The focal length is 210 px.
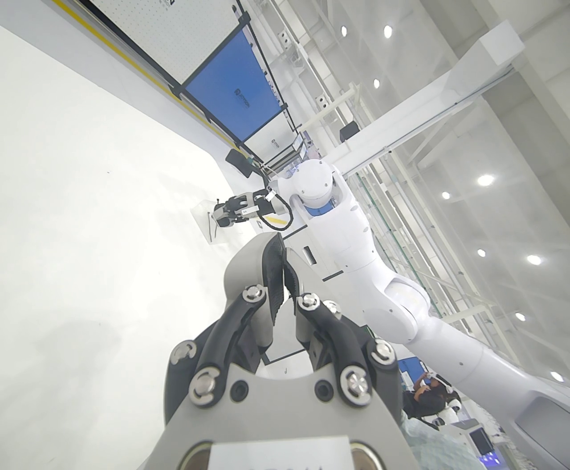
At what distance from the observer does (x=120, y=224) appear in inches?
11.52

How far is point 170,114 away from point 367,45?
11.706 ft

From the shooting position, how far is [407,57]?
2.737m

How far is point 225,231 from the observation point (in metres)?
0.543

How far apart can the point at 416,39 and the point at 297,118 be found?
6.661 ft

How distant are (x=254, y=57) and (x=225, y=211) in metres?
2.444

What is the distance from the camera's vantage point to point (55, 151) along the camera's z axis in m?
0.256

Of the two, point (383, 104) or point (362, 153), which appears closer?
point (362, 153)

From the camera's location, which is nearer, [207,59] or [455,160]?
[207,59]

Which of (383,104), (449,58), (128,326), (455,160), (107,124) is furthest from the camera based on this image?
(383,104)

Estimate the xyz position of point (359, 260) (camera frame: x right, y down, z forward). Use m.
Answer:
(0.155, 0.024, 0.393)

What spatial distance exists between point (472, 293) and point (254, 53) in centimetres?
525.1

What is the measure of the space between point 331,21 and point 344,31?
0.466 meters

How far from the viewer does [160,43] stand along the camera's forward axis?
1.623 metres

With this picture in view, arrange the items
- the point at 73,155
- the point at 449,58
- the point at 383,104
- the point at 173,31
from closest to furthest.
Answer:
the point at 73,155 < the point at 173,31 < the point at 449,58 < the point at 383,104

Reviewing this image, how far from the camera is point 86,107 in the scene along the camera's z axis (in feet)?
1.085

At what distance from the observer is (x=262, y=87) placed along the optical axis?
7.735 feet

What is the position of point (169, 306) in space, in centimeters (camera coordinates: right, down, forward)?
(-16.3, 8.6, 29.5)

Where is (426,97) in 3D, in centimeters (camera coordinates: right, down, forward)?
(160.1, -165.8, 215.9)

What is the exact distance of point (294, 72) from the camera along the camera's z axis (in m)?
3.733

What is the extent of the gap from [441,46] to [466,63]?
991mm

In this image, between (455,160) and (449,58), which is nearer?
(449,58)

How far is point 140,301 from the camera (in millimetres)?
263
